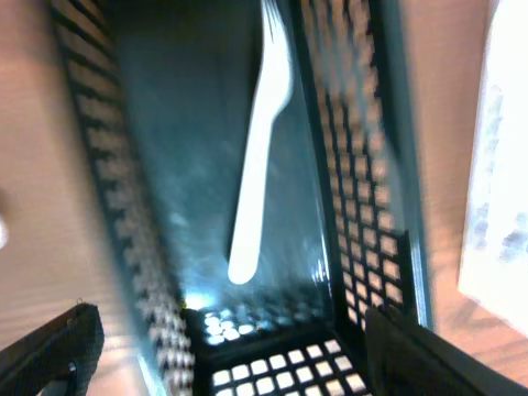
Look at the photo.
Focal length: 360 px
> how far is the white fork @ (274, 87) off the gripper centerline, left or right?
1.1 inches right.
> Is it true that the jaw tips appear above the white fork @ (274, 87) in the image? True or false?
False.
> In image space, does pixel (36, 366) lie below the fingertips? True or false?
True.
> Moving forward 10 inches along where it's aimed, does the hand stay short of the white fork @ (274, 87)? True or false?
False.
